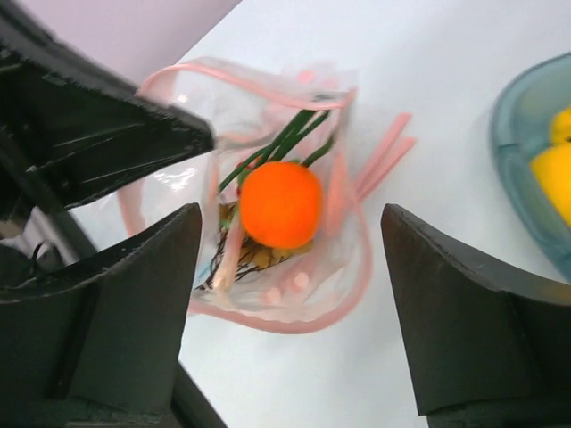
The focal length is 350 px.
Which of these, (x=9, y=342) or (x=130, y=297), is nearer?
(x=9, y=342)

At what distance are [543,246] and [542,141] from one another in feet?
0.403

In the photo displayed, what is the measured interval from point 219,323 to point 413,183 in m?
0.292

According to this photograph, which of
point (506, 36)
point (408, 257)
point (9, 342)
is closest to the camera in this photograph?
point (9, 342)

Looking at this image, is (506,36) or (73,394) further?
(506,36)

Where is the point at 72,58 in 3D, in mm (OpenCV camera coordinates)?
(-103, -66, 165)

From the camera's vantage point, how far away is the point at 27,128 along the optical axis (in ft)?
0.481

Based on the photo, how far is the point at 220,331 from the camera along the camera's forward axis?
0.394 meters

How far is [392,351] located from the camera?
1.097 ft

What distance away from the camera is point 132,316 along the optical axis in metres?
0.091

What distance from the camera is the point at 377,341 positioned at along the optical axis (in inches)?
13.54

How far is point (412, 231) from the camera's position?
116 mm

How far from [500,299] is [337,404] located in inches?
12.11

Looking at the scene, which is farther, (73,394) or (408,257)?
(408,257)

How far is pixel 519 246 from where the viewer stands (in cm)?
35.2

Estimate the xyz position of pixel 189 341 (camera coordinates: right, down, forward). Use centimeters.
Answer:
(-11.7, 16.6, 39.8)

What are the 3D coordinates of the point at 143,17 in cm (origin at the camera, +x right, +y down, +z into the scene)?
(-25.1, -30.9, 59.7)

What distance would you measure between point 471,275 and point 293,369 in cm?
31.6

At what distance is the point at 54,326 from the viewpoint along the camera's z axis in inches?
2.46

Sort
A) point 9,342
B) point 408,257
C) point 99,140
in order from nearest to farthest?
point 9,342 → point 408,257 → point 99,140

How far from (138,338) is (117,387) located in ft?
0.045

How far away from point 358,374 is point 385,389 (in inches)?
1.11

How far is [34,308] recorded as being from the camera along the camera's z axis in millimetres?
59
